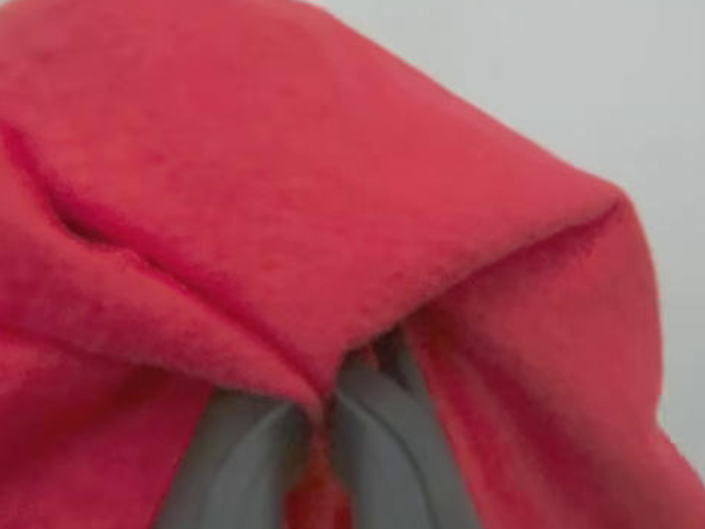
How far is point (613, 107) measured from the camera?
0.616m

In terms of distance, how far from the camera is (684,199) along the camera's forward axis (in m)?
0.620

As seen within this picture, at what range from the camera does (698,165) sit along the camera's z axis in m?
0.604

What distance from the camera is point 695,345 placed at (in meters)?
0.667

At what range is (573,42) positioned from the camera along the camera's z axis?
2.001 feet

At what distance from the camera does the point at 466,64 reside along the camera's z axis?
0.658m
